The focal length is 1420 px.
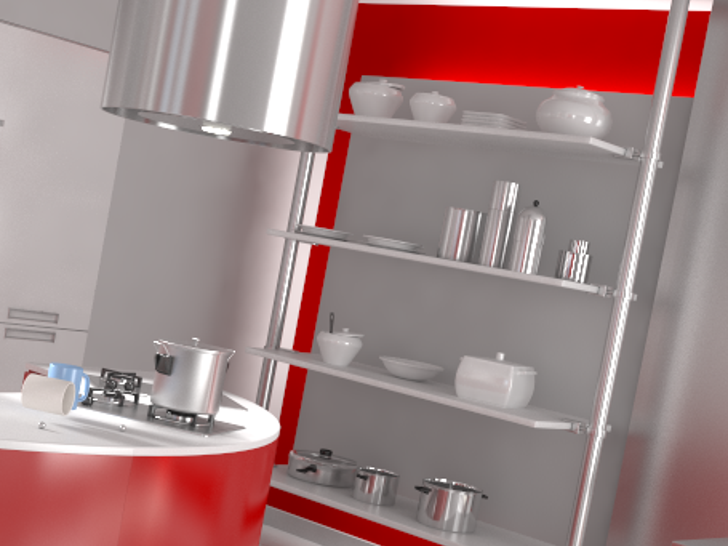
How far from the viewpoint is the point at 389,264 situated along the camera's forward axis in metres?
6.30

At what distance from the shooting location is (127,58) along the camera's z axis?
369 cm

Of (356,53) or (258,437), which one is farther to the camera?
(356,53)

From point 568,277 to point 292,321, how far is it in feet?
6.59

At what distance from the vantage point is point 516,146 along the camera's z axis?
561cm

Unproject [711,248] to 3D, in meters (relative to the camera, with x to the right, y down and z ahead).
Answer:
(1.27, -0.09, 5.27)

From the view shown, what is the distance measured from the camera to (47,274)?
19.1 ft

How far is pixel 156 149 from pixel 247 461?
290cm

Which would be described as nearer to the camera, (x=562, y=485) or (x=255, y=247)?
(x=562, y=485)

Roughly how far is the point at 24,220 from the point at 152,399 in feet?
7.66

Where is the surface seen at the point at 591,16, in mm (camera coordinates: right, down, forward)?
(963, -1086, 6140)

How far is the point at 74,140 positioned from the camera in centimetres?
582

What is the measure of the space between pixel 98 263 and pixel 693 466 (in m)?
2.57

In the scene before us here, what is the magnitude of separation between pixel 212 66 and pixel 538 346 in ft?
8.42

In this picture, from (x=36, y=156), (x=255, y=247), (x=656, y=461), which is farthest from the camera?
(x=255, y=247)

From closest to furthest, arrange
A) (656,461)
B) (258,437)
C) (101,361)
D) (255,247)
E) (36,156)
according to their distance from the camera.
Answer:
1. (258,437)
2. (656,461)
3. (36,156)
4. (101,361)
5. (255,247)

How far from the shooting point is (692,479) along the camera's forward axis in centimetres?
521

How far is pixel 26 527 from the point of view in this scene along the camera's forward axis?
2922 mm

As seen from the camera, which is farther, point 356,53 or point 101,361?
point 356,53

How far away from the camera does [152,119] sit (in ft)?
13.1

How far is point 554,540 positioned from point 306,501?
1604mm

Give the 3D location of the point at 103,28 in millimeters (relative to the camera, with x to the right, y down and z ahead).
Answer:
(-1077, -1009, 5852)

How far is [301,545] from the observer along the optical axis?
6.65m
